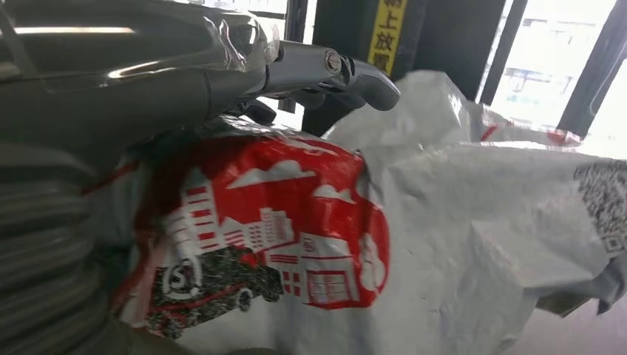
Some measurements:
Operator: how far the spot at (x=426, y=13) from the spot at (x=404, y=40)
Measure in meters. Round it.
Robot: 0.02
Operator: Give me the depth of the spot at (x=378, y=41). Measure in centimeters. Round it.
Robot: 25
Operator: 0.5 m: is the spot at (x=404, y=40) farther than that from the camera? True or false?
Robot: False.
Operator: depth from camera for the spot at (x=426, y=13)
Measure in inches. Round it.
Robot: 9
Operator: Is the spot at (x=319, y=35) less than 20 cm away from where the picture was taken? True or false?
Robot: False.
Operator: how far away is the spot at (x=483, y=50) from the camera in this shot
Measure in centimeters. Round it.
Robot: 21
